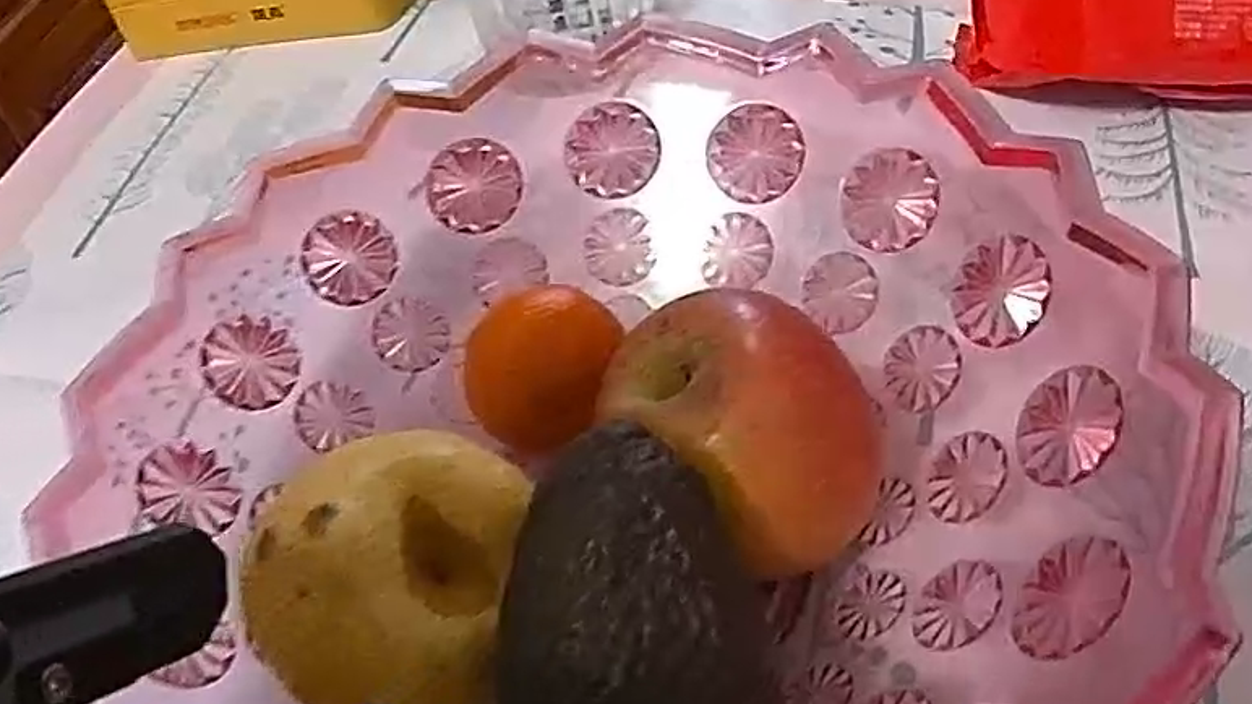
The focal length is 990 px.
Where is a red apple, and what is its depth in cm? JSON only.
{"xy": [763, 416], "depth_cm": 20.7}
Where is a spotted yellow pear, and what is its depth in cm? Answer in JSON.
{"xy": [390, 578], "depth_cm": 19.3}
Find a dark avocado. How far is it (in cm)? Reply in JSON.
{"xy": [639, 644], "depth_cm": 17.4}
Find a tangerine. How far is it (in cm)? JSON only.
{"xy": [539, 367], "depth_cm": 24.7}
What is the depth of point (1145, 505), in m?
0.18
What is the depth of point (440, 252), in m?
0.29
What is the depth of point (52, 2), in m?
1.06
